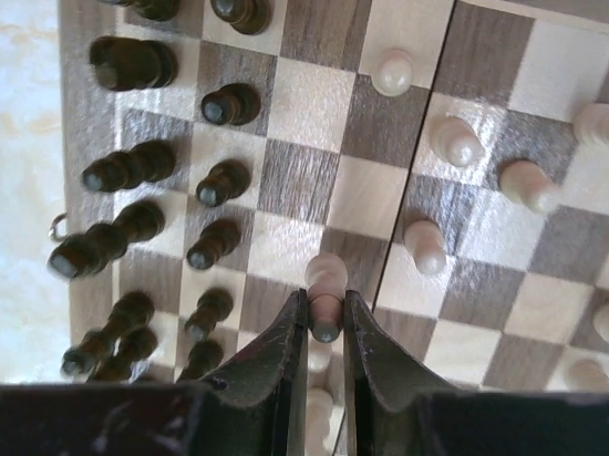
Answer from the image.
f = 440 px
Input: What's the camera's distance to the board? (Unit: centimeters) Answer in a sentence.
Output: Measured from the camera, the board is 17.2 centimetres away.
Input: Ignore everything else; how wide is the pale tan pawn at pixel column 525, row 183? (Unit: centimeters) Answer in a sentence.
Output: The real width of the pale tan pawn at pixel column 525, row 183 is roughly 1.4 centimetres.
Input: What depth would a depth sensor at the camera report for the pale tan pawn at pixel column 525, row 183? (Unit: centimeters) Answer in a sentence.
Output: The camera depth at the pale tan pawn at pixel column 525, row 183 is 15.2 centimetres.
